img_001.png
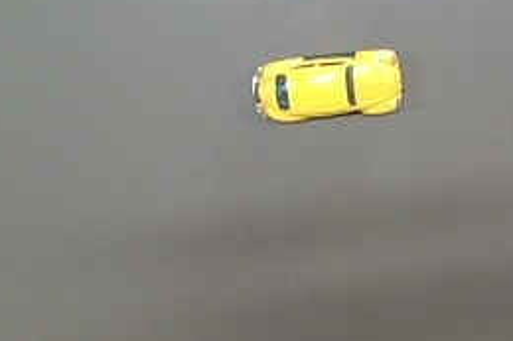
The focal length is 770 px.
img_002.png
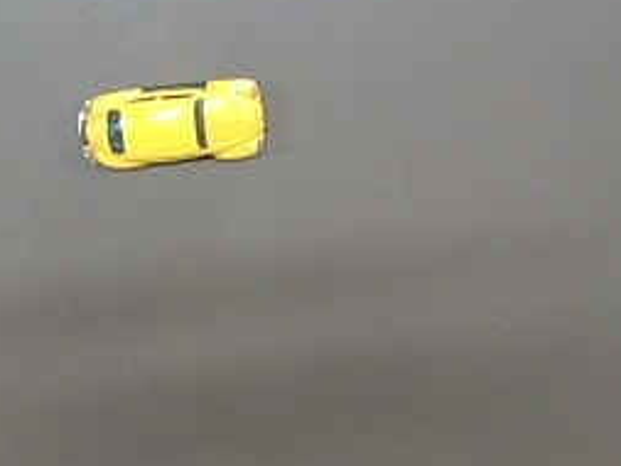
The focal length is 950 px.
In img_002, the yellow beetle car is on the left.
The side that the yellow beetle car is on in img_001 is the right.
